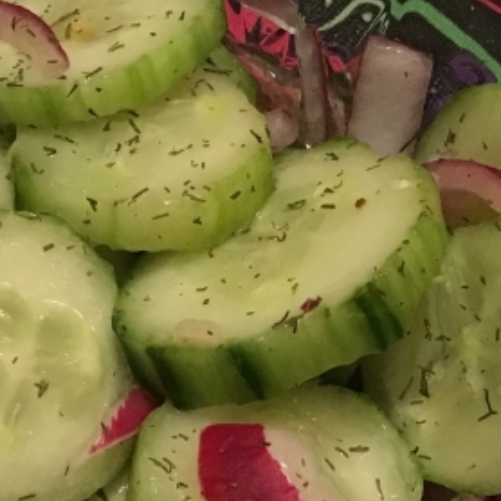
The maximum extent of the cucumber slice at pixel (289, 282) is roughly 5.0 centimeters.
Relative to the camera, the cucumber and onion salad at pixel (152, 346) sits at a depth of 25.2 centimeters.
